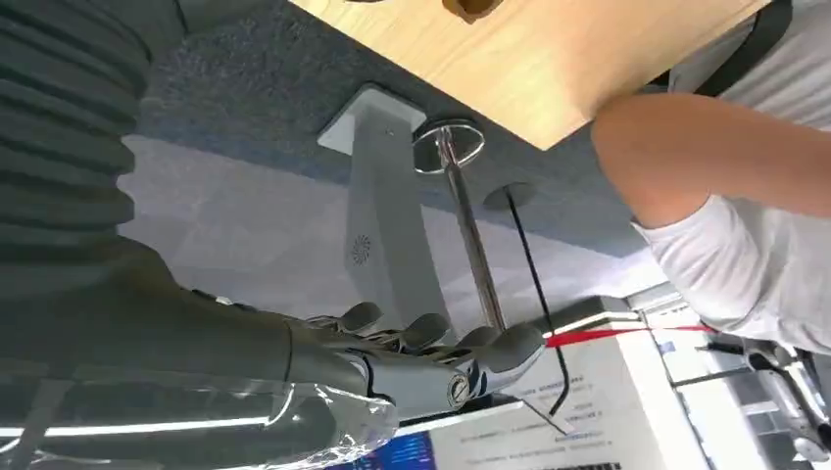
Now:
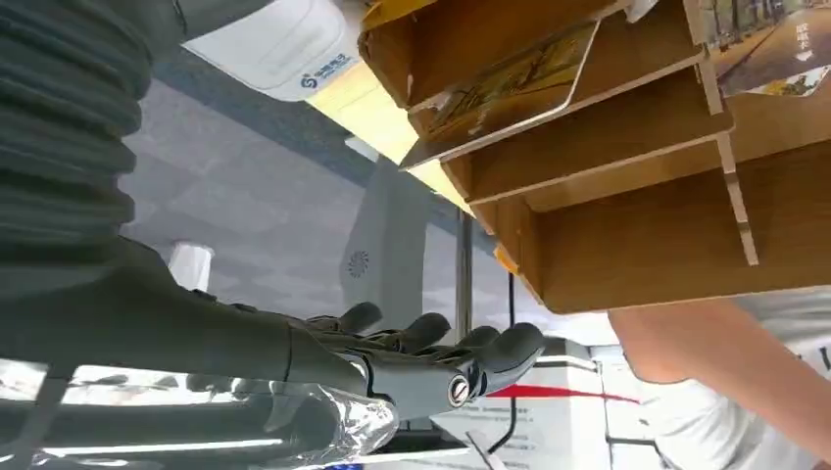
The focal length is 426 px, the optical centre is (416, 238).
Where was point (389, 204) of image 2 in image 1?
[374, 182]
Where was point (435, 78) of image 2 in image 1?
out of view
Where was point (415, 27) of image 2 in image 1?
out of view
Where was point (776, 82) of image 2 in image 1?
out of view
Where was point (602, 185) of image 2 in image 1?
out of view
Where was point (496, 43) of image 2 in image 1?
out of view
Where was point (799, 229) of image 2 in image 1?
out of view
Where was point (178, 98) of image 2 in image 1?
[146, 143]
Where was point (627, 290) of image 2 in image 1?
out of view
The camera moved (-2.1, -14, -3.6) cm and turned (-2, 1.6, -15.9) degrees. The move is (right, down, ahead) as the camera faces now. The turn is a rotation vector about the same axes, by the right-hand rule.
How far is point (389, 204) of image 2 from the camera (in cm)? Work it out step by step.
Match in image 1: (374, 182)
Lens distortion: small
With the camera's turn undone = (374, 182) rotated by (2, -1.6, 15.9) degrees = (381, 156)
Parallax in y = 156 - 204 = -48 px
Pixels from centre = 156 - 238 = -82 px
Depth = (focal length * move down - pixels from centre * move ahead) / parallax = (426 * (-14) - (-82) * (-3.6)) / (-48) = (-5964 - 295.2) / (-48) = -6259.2 / (-48) = 130.4 cm
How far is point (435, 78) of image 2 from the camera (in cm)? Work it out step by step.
Match in image 1: out of view, so can't triangulate
Estimated depth: about 16.7 cm
